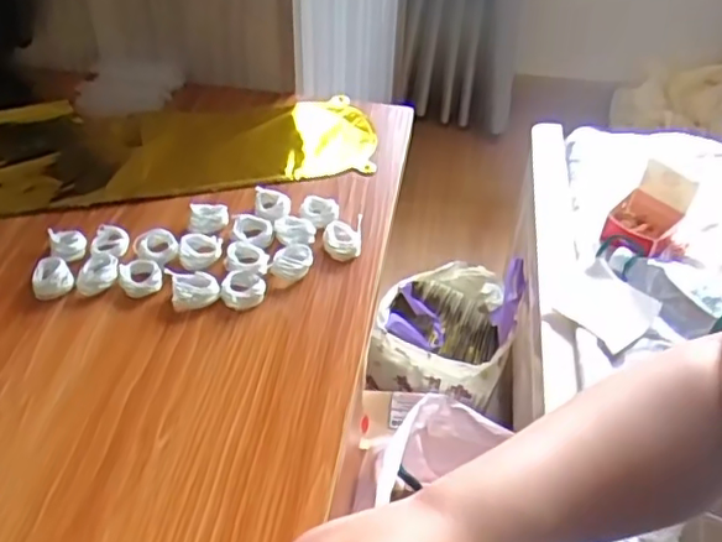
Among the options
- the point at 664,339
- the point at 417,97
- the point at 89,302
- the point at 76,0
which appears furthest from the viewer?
the point at 417,97

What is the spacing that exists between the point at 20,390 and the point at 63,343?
39 millimetres

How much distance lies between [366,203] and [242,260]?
0.400 ft

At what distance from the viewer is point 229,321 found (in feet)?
1.53

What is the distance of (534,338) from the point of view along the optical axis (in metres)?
1.20

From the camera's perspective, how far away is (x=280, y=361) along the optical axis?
441 millimetres

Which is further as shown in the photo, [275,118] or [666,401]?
[275,118]

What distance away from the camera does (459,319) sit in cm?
135.2

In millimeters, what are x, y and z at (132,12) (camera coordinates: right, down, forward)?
(-211, -238, 652)

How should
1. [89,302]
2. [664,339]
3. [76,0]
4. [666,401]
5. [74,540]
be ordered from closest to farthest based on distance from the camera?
[74,540] < [666,401] < [89,302] < [76,0] < [664,339]

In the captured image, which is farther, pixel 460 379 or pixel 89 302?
pixel 460 379

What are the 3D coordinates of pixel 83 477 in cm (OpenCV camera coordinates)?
(-15.0, 11.1, 38.0)

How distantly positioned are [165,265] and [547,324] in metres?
0.56

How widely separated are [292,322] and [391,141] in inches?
9.47

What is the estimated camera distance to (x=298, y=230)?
20.38 inches

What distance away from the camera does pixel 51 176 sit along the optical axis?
21.70 inches

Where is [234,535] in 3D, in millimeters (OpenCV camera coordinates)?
(-64, 133, 358)

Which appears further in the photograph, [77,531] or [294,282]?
[294,282]

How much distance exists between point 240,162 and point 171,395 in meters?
0.24

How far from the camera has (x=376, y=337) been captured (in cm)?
121.7

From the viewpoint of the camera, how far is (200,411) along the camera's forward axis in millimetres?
413

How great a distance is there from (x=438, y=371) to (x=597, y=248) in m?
0.32

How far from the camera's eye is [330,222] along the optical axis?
1.732 ft
